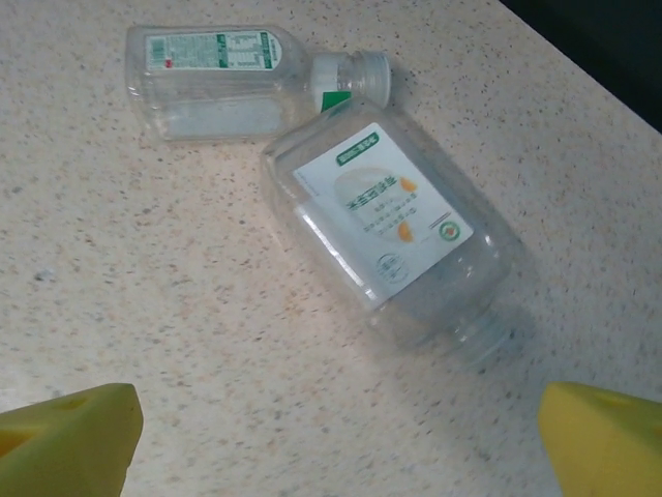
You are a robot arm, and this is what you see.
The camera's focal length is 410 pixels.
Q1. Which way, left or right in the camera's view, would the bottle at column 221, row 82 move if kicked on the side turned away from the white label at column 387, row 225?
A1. Right

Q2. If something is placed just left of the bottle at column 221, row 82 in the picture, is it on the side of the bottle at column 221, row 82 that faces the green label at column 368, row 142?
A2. No

